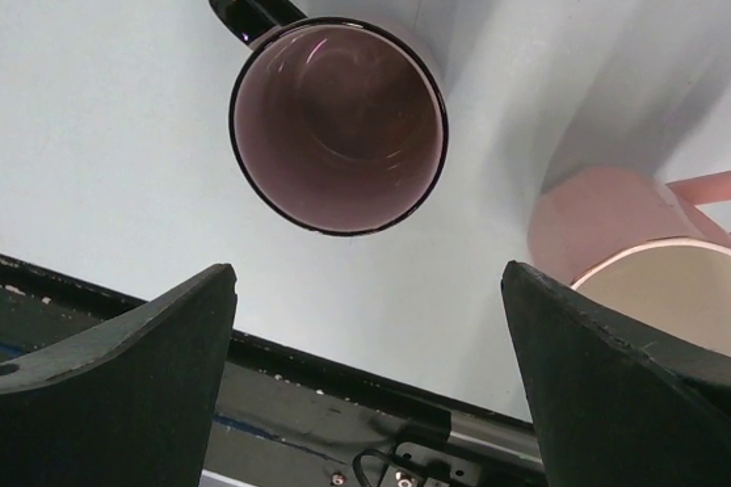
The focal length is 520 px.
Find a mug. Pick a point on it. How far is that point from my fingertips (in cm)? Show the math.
Where the fingertips would meet: pixel (367, 271), depth ≈ 14.9 cm
Mug: pixel (337, 118), depth ≈ 28.3 cm
Ahead = object depth - fingertip depth = 28.3 - 14.9 = 13.4 cm
Right of the fingertips ≈ -1.8 cm
Down from the fingertips ≈ -6.9 cm
Straight-line distance = sqrt(ahead^2 + right^2 + down^2) = sqrt(13.4^2 + (-1.8)^2 + (-6.9)^2) = 15.2 cm
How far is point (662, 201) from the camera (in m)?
0.214
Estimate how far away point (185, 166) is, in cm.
31.4
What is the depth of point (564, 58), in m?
0.259
